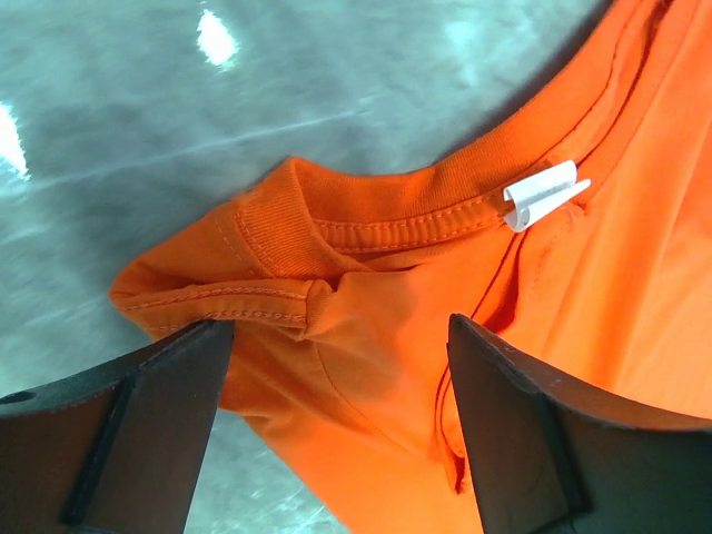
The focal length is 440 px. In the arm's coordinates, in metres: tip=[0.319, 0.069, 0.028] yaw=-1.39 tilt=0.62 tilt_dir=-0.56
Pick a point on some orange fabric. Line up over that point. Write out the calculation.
Orange fabric: pixel (342, 273)
Where the gripper would land: (335, 320)
Error right in the picture ≈ 0.006 m
Error up in the picture ≈ 0.013 m
Picture right, in the arm's axes = (cos(yaw), sin(yaw)) = (cos(-1.39), sin(-1.39)) = (0.180, -0.984)
Picture up, in the arm's axes = (-sin(yaw), cos(yaw)) = (0.984, 0.180)
Move = error right * picture right + error up * picture up = 0.006 * (0.180, -0.984) + 0.013 * (0.984, 0.180) = (0.014, -0.004) m
New position = tip + move = (0.319, 0.069) + (0.014, -0.004) = (0.333, 0.065) m
Length of the move = sqrt(0.014^2 + (-0.004)^2) = 0.015 m
Lined up to begin with (within 0.02 m)? 0.015 < 0.02, so yes
